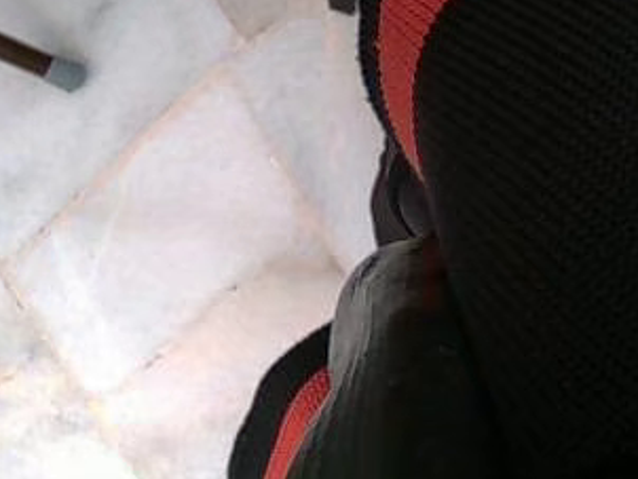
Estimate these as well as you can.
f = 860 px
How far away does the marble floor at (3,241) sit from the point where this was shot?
Approximately 75.6 cm.
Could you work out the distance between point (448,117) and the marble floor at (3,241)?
I'd say 74.4 cm.
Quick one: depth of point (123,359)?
Point (123,359) sits about 73.1 cm away.
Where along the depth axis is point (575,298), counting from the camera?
Maybe 5.6 cm.
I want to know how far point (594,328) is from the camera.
Estimated at 5.6 cm.
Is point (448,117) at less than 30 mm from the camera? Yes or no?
no
